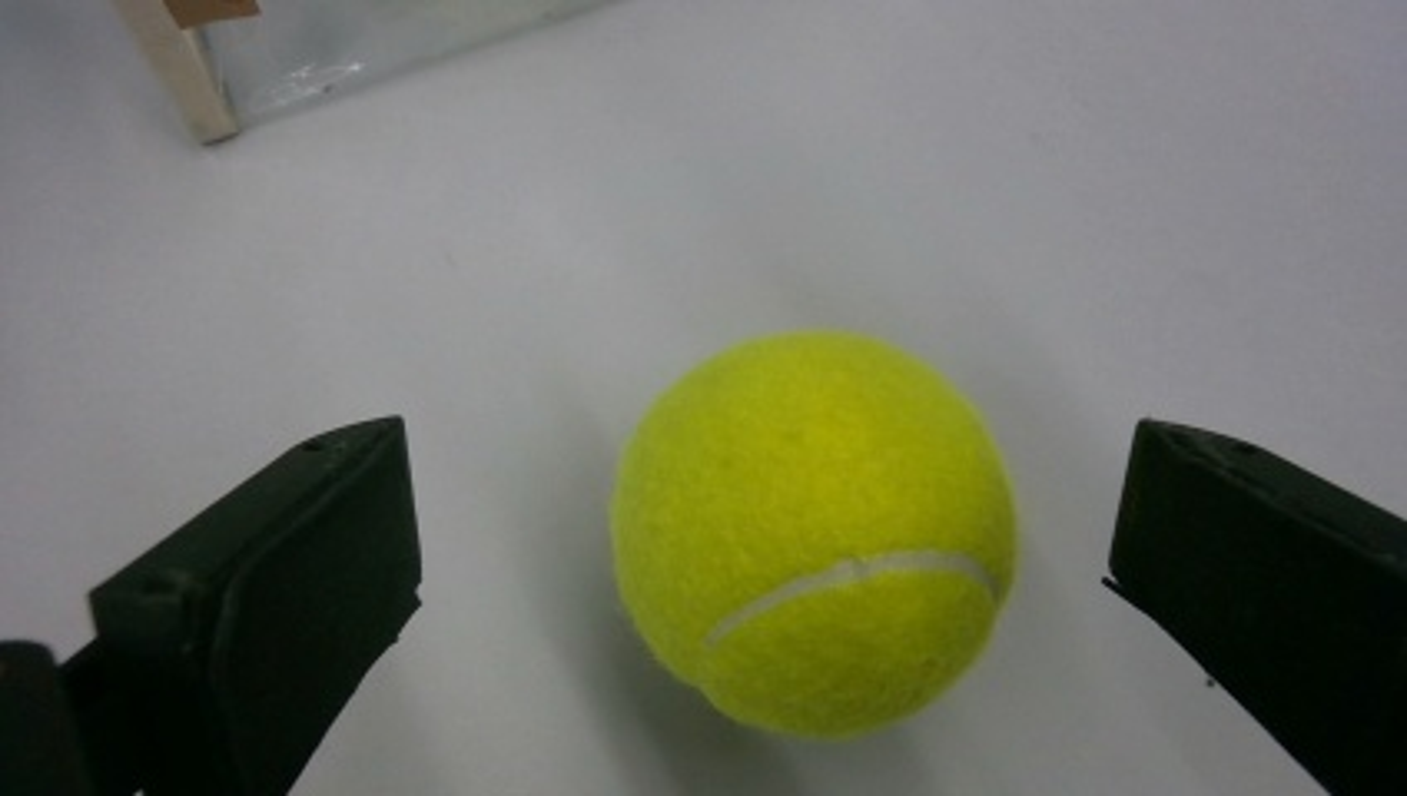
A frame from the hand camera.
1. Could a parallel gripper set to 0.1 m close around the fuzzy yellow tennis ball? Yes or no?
Yes
